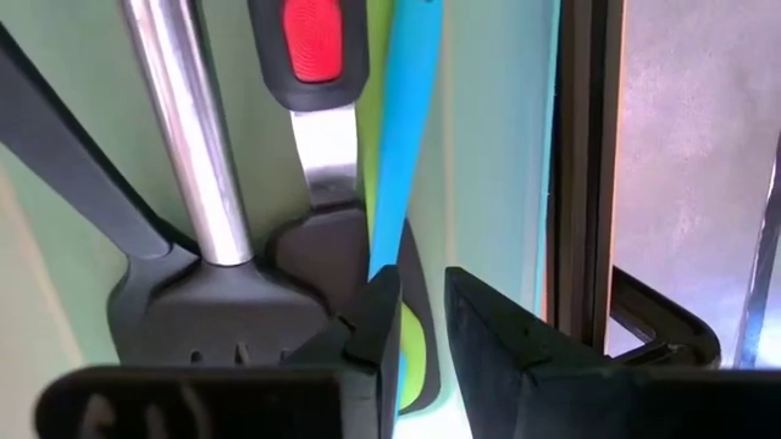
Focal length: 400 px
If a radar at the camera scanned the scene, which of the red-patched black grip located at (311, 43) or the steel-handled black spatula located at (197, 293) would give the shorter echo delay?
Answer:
The red-patched black grip
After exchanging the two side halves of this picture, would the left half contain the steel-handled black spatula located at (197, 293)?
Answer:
No
